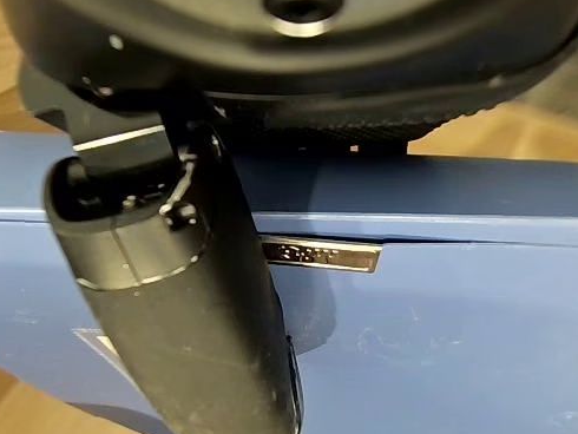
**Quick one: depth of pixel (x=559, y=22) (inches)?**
1.9 inches

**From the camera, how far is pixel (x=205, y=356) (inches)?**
2.8 inches

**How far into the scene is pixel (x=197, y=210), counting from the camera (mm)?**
59 millimetres

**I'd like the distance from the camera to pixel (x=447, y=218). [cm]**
6.8 centimetres

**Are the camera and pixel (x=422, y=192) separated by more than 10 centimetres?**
no

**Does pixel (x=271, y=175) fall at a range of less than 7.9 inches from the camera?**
yes

